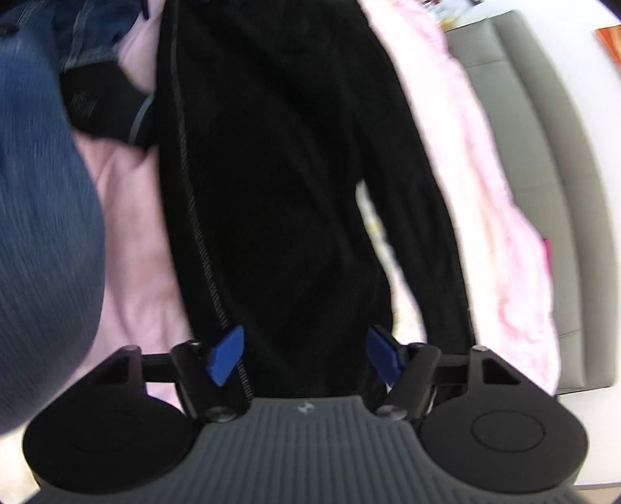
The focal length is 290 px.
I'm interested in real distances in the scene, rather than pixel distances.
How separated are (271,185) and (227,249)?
0.080m

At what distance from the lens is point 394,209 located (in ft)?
1.316

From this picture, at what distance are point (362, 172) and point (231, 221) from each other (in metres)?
0.196

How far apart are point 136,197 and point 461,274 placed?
20.95 inches

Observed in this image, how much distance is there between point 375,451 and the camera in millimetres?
44

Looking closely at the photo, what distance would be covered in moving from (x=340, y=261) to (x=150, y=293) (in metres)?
0.195

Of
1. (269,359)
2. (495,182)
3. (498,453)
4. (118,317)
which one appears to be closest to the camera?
(498,453)

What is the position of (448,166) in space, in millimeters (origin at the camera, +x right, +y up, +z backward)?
(310, 202, -568)

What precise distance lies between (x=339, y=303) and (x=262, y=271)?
3.57 inches

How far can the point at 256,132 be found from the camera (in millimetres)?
284

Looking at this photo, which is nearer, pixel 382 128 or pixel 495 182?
pixel 382 128

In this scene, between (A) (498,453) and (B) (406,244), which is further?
(B) (406,244)

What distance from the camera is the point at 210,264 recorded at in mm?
245

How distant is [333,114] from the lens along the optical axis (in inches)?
13.51

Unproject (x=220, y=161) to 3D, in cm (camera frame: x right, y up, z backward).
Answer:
(-8.4, 9.3, -26.2)

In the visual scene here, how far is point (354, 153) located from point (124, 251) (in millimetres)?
299

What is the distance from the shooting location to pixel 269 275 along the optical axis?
10.76 inches

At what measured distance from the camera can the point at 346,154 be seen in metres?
0.358

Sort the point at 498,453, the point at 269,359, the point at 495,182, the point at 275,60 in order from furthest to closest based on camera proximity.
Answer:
1. the point at 495,182
2. the point at 275,60
3. the point at 269,359
4. the point at 498,453

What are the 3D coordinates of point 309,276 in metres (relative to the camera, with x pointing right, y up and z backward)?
(0.002, -0.019, -0.292)

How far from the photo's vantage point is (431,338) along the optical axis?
0.403 metres

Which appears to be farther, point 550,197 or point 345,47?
point 550,197

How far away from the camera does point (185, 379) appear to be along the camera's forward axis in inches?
2.76
